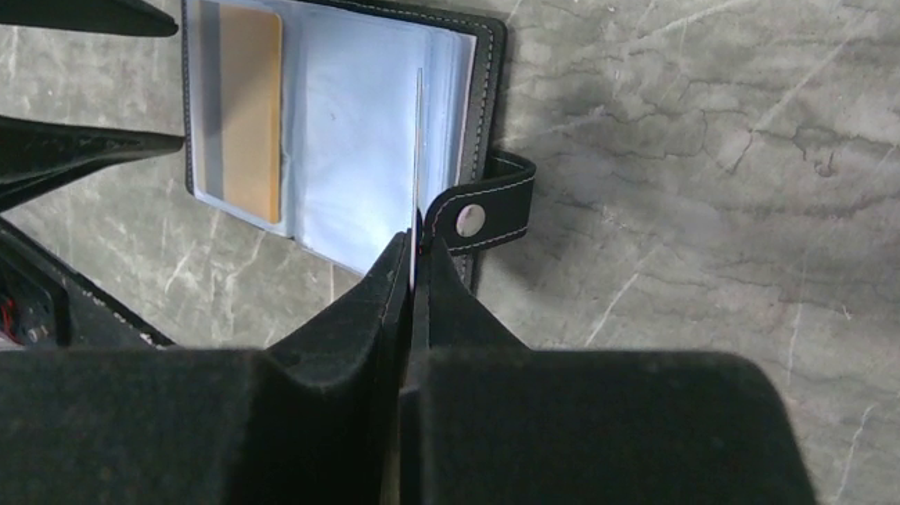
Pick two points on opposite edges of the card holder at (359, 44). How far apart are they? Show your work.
Real span ≈ 9.8 cm
Edges: (328, 257), (370, 0)
Apparent span = √((370 - 328)² + (257 - 0)²) = 260 px
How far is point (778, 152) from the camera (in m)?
0.150
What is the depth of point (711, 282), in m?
0.167
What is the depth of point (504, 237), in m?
0.181
